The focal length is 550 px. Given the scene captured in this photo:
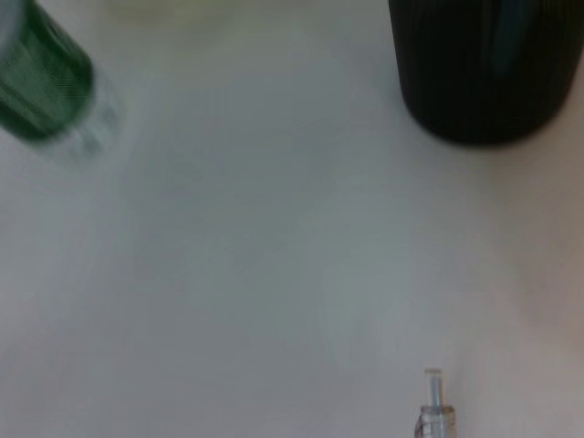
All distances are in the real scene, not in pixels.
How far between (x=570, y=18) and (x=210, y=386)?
217mm

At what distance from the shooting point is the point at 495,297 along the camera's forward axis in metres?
0.244

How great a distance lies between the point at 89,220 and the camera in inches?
12.56

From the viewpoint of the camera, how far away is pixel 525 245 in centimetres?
24.8

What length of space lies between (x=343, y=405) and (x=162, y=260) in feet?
0.400

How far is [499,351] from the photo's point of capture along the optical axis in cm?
23.6

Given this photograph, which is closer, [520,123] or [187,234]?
[520,123]

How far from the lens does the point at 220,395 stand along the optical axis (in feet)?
0.869

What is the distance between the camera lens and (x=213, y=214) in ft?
0.975

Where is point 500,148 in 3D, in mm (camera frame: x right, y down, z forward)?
(96, -34, 265)

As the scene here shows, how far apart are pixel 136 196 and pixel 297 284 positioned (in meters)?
0.111

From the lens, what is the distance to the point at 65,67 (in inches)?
10.79

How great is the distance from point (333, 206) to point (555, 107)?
11.1 cm

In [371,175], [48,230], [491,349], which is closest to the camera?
[491,349]

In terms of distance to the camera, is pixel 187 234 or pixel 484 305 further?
pixel 187 234

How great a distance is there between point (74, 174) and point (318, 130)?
0.150 m

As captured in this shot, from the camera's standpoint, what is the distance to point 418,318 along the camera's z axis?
0.821 ft

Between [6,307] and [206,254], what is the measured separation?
12.4cm

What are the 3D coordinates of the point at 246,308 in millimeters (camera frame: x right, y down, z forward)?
(-25, 44, 275)

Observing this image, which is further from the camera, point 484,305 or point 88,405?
point 88,405

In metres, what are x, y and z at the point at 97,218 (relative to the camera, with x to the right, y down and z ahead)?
(-0.115, -0.001, 0.318)

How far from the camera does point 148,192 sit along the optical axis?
1.029 feet

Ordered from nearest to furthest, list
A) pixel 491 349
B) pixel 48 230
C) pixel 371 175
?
pixel 491 349 → pixel 371 175 → pixel 48 230
